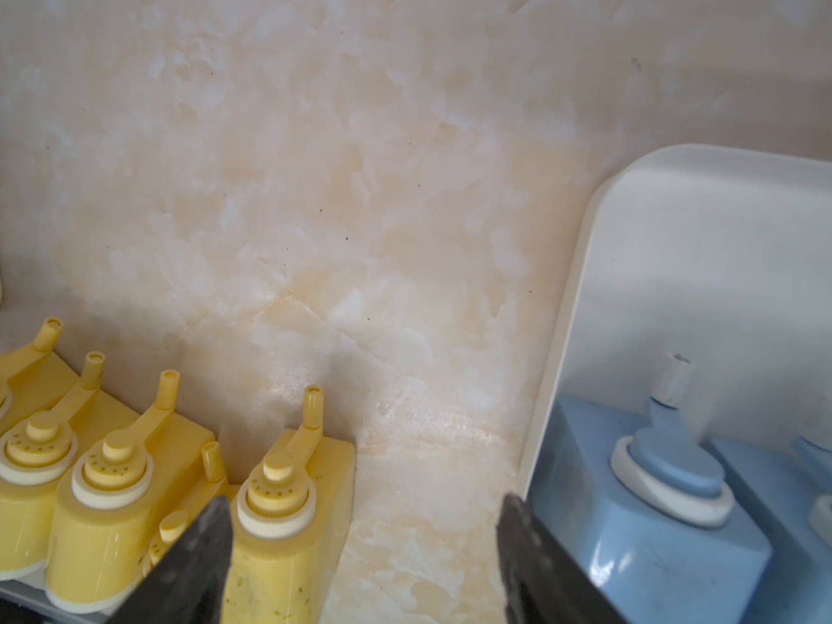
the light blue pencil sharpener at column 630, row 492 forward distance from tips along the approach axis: 38 millimetres.
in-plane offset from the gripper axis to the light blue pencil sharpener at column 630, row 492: 92 millimetres to the right, 35 millimetres down.
